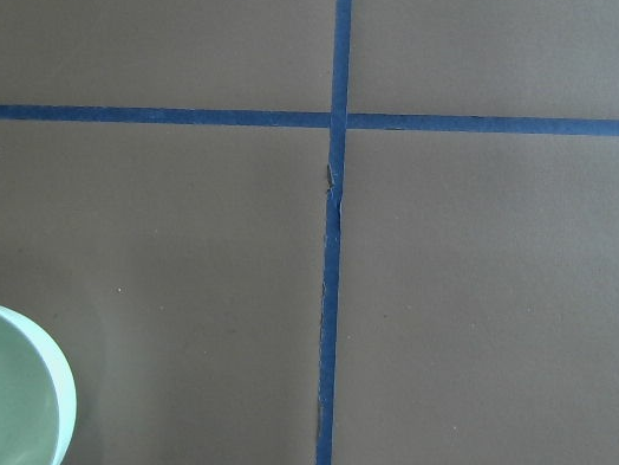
### Judging from the image, how far is the spot at pixel (210, 108) from the spot at pixel (58, 436) (centimetres)?
21.6

### Need depth of the spot at pixel (292, 103) from the camera. Use centimetres.
35.7

### Estimate depth: the spot at pixel (165, 131). Use centimetres.
36.4

### how far away is the spot at pixel (210, 108) from the camera in this shot
Use centimetres.
36.2

### I want to know how far the spot at pixel (33, 381) is from the camera. Use centimetres.
35.7

